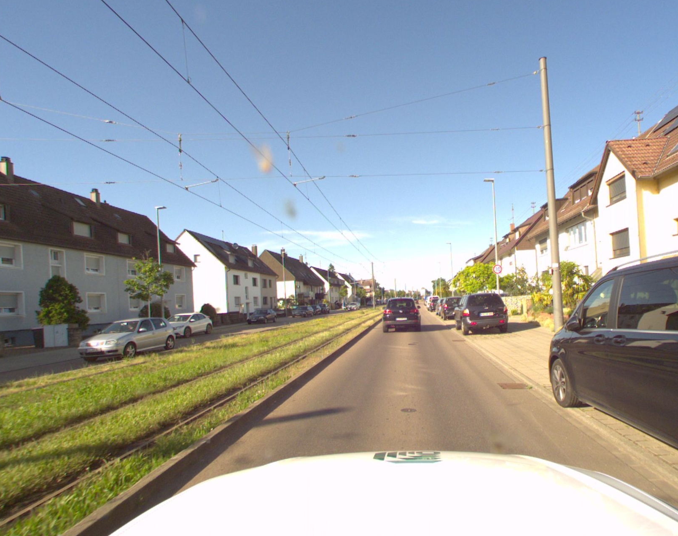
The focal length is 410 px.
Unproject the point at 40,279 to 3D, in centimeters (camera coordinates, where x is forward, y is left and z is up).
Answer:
(2877, 1816, -86)

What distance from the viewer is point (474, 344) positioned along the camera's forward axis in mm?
12798

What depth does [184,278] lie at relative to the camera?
44.8 metres

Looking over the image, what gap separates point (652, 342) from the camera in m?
3.07

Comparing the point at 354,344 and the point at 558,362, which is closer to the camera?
the point at 558,362

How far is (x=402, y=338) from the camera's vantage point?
53.0 feet

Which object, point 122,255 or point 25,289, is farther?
point 122,255

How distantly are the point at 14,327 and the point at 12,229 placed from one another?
570 cm

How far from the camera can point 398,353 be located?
11.6 m

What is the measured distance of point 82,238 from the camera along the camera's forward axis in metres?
33.2

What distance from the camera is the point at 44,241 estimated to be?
29016mm

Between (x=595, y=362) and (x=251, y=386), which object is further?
(x=251, y=386)

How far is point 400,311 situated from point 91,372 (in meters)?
11.4

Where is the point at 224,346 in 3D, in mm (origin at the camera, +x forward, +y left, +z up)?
(16343, 4196, -2984)

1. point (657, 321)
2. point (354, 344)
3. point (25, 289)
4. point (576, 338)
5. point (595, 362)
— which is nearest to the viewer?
point (657, 321)

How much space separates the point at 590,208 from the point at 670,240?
6712mm

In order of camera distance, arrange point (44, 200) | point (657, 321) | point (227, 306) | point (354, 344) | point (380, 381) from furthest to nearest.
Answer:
point (227, 306) → point (44, 200) → point (354, 344) → point (380, 381) → point (657, 321)

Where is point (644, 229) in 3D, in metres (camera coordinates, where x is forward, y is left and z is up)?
(16.88, -14.01, 1.79)

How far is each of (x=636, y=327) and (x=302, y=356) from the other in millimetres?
9455

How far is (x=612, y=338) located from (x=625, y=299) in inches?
17.2

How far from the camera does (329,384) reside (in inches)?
299

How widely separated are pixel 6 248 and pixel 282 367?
24772 millimetres

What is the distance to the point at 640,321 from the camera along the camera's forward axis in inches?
132
